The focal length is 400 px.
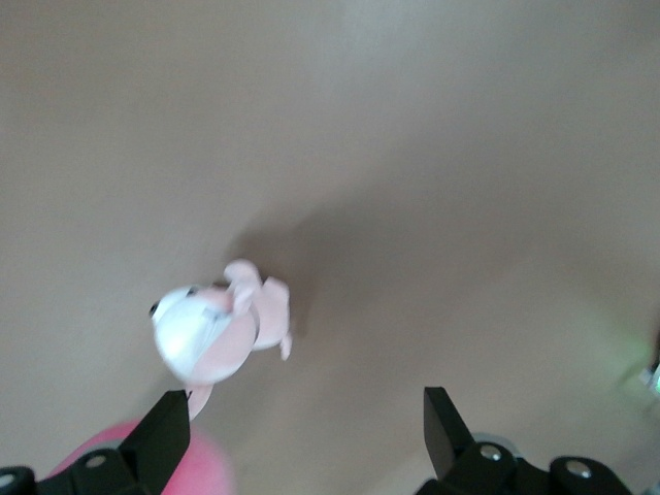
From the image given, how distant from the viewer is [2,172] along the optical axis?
51.7 centimetres

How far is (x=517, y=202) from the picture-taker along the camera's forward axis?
0.53m

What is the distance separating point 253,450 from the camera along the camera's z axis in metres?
0.65

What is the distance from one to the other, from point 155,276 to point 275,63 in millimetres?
330

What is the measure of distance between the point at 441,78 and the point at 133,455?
1.615 ft

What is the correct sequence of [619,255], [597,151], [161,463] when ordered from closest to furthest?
[161,463], [597,151], [619,255]

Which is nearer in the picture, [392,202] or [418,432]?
[392,202]

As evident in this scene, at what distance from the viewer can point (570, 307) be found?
57.3cm

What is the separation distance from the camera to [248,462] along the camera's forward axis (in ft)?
2.17

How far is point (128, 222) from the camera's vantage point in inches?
21.13

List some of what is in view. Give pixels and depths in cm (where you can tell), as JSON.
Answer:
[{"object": "pink toy", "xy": [197, 469]}, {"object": "small pale pink-and-white plush", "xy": [217, 325], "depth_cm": 40.7}]

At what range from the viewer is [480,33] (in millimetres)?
466

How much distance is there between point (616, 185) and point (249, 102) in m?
0.49

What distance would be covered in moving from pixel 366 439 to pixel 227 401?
9.15 inches

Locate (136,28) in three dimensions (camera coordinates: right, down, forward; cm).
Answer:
(-23.1, -26.0, 46.5)

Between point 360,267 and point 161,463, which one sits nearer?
point 161,463

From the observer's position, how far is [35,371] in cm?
60.8

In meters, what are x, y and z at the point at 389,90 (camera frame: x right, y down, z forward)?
(0.069, -0.194, 0.486)
